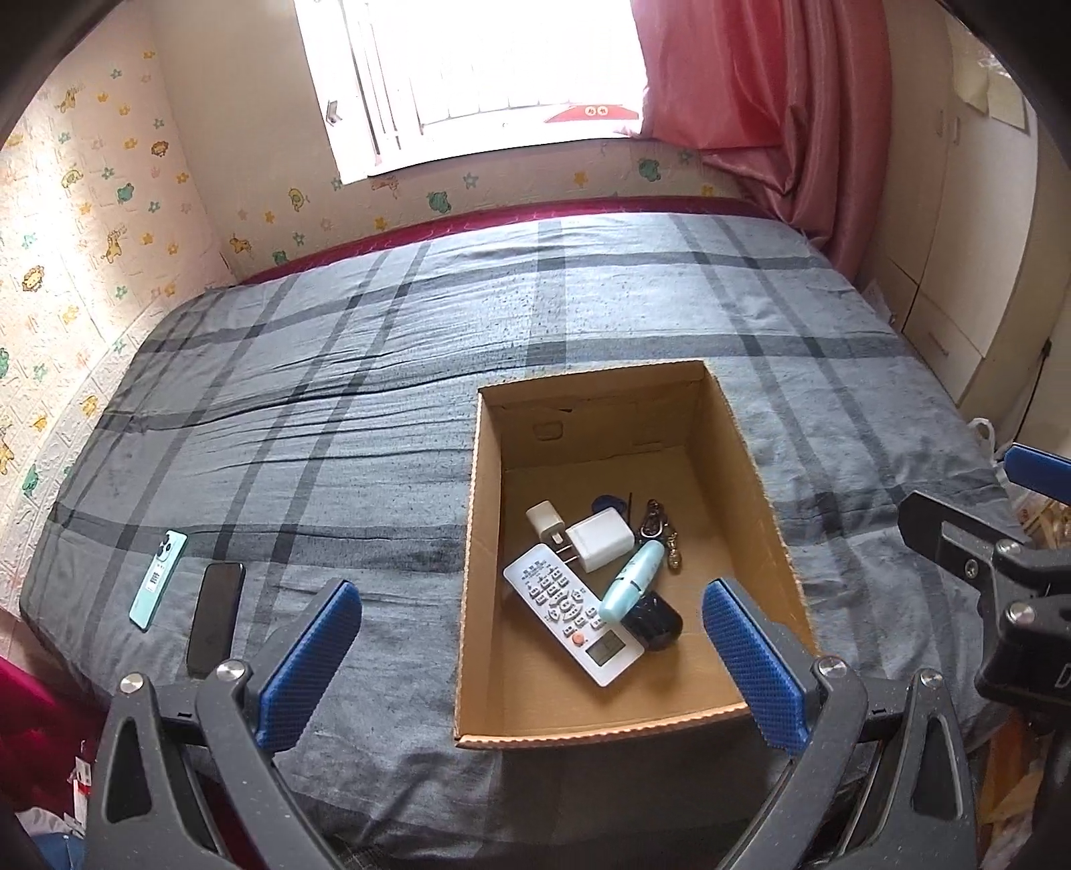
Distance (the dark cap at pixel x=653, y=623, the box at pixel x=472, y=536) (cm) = 15.1
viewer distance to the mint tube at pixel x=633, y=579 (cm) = 31.3
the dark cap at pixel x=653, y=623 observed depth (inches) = 11.3
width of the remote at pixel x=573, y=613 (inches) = 1.9
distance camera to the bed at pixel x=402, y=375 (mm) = 600
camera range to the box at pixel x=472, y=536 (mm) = 279
